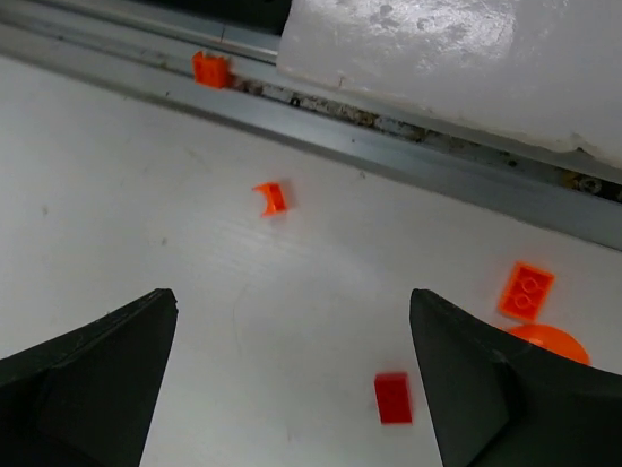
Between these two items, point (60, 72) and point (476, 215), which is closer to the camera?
point (476, 215)

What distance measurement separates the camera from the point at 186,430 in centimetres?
26.2

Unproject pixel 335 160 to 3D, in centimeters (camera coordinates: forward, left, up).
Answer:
(22.4, -1.2, 3.7)

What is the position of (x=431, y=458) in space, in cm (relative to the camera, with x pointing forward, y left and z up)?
(22.3, -6.2, -11.6)

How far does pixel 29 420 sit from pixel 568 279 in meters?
0.208

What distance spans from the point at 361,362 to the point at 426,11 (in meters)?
0.171

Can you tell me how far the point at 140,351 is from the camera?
0.394 ft

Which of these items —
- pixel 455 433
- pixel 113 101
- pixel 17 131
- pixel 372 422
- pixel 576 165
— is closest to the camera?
pixel 455 433

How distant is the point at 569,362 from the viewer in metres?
0.084

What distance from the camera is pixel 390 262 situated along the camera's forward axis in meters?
0.220

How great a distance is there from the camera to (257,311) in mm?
242

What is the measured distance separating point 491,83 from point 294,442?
209 mm

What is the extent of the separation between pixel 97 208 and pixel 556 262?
250mm

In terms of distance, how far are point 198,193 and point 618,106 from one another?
20.2 cm

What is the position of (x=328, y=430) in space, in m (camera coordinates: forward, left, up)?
(0.237, -0.010, -0.108)

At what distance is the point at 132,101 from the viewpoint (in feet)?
0.823

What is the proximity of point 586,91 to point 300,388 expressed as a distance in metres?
0.196

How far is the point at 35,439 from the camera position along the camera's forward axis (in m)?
0.074

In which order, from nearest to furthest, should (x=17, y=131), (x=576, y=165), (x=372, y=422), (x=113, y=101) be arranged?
(x=576, y=165), (x=372, y=422), (x=113, y=101), (x=17, y=131)

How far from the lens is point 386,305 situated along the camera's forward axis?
22.3cm

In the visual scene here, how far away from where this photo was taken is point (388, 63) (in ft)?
0.685

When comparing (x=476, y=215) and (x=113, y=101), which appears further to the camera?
(x=113, y=101)

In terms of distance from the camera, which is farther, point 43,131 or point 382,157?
point 43,131
